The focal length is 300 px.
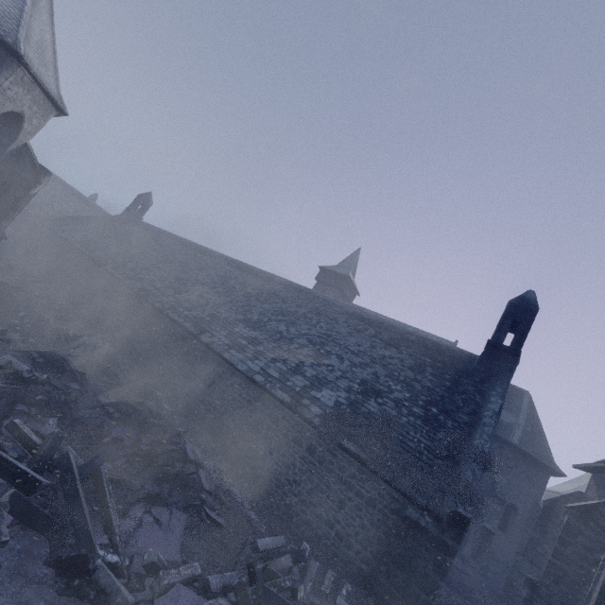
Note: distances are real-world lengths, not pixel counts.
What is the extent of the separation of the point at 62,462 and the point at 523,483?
24.6 m

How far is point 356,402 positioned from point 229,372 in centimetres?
528

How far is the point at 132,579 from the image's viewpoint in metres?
4.49

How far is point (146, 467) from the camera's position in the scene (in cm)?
680

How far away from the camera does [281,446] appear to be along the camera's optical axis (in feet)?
33.3

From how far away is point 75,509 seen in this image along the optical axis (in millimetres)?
4824

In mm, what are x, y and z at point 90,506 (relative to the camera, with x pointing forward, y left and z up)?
(5098, 3576, -3433)

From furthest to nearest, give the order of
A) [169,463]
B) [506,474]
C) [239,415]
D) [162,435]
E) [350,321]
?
[506,474]
[350,321]
[239,415]
[162,435]
[169,463]

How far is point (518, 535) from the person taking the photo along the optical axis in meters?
18.8

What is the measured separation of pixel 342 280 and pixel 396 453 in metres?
25.9

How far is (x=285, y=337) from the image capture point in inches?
579

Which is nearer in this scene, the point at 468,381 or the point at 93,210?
the point at 468,381

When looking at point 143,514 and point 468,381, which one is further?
point 468,381

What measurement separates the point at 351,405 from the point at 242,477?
4280 millimetres

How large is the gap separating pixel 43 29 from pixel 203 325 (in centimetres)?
1238

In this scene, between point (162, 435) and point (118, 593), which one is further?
point (162, 435)

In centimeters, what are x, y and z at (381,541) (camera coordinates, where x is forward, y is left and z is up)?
(788, -206, -622)

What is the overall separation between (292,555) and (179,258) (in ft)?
75.6

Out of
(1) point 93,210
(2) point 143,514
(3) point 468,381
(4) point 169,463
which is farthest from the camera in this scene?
(1) point 93,210

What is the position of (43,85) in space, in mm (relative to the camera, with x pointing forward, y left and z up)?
(10453, 8934, 7497)

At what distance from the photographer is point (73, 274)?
23.2m

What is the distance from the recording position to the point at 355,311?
18.4 metres

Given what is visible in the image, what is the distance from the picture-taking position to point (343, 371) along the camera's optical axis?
12.6m
